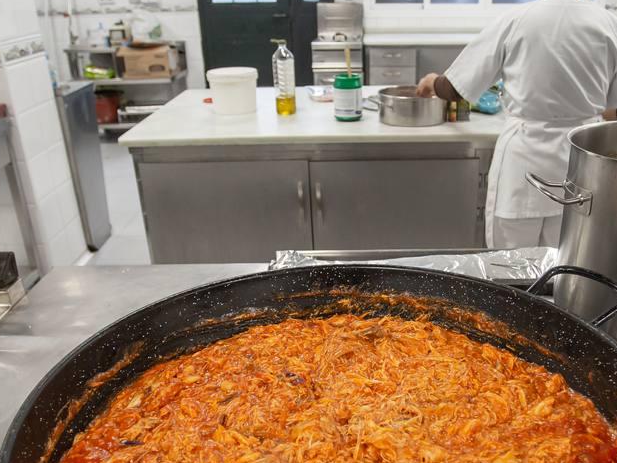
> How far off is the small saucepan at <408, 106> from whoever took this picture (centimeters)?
It's roughly 267.8 centimeters from the lens.
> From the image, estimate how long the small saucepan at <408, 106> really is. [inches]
11.4 inches.
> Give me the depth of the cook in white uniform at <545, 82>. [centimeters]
227.6 centimeters from the camera.
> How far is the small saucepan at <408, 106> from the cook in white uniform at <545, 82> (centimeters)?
About 56.8 centimeters.
